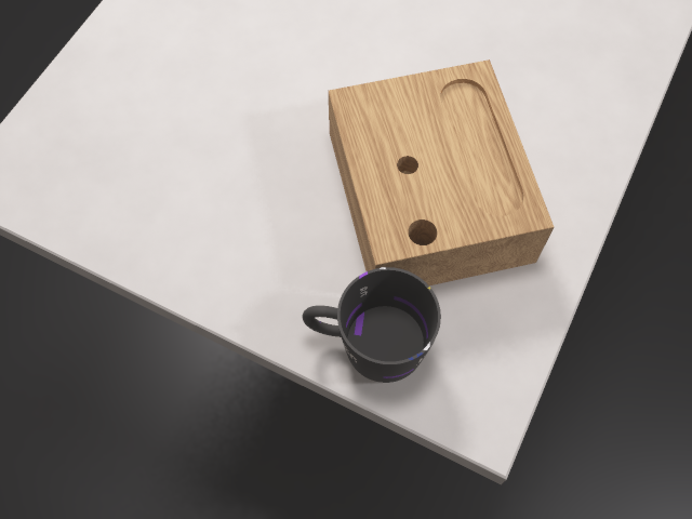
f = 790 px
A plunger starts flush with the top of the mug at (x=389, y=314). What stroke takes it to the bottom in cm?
Approx. 7cm.
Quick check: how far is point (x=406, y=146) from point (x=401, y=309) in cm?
Approx. 15cm.
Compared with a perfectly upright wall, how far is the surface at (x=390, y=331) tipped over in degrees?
Approx. 90 deg.
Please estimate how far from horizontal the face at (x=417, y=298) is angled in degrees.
Approx. 85 deg.
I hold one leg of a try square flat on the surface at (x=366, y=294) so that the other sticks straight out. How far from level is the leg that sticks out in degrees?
Approx. 6 deg.
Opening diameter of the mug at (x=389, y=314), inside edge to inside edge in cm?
Approx. 8cm.
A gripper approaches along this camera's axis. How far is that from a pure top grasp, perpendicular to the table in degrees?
Approx. 25 deg.
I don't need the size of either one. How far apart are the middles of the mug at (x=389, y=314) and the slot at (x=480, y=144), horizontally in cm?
Approx. 19cm.
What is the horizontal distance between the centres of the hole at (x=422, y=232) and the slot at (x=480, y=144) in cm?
Approx. 11cm.
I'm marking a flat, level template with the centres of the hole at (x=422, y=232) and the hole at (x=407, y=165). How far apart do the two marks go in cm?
Approx. 7cm.
